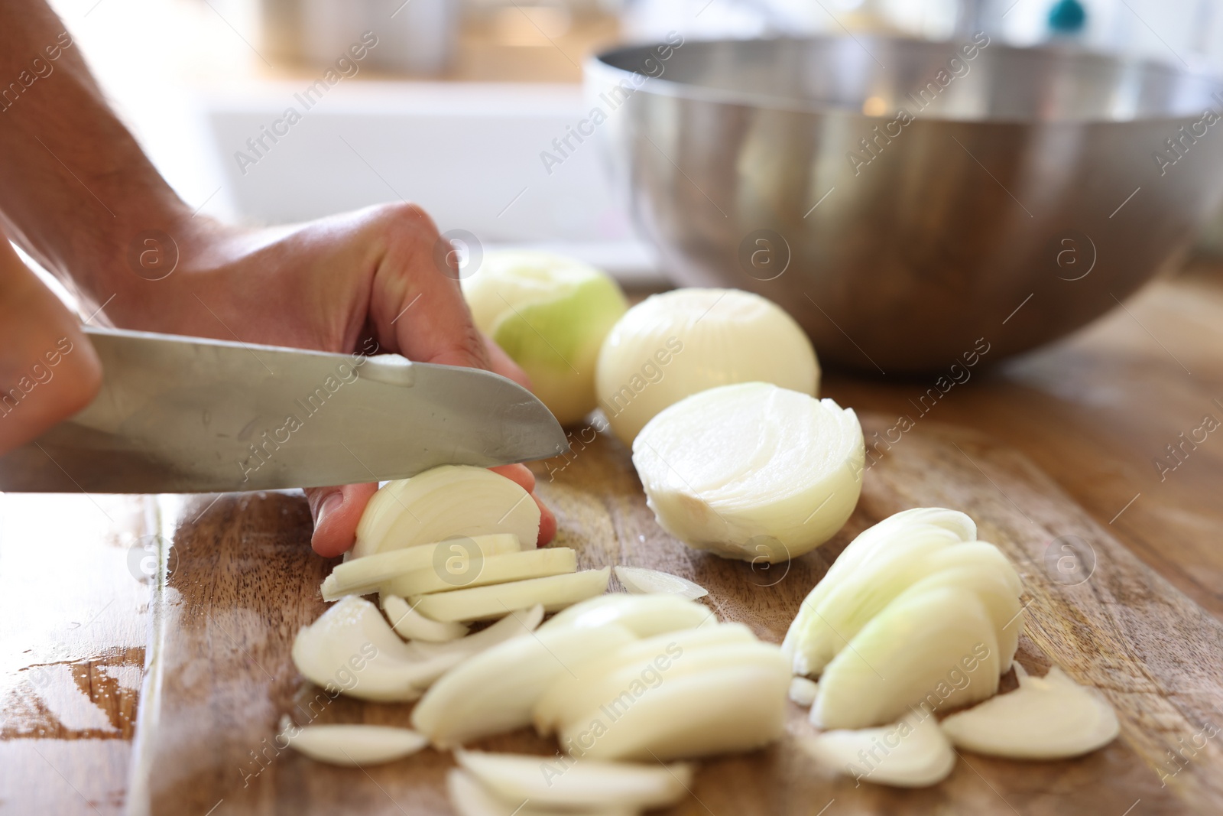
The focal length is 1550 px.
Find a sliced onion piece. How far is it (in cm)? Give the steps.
Pixel: (752, 471)
Edge pixels: (637, 469), (860, 473)
Apparent size = √((860 - 637)² + (473 - 469)²) = 223 px
Physical size ≈ 7.0 cm
Depth = focal length × physical size / apparent size = 1550 × 7.0 / 223 = 48.7 cm
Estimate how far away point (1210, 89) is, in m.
0.654
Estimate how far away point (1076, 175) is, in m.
0.577
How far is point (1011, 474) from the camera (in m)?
0.564
